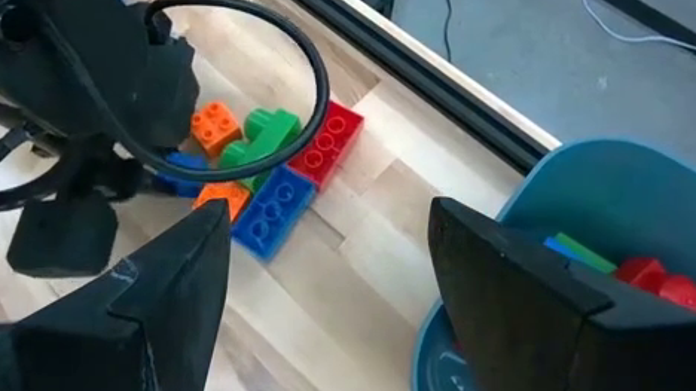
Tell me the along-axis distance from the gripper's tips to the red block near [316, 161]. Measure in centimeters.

23.3 cm

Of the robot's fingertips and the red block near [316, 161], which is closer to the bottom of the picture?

the robot's fingertips

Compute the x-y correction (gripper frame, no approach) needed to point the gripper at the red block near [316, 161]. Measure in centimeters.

0.4 cm right; 8.4 cm down

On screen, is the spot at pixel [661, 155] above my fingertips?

yes

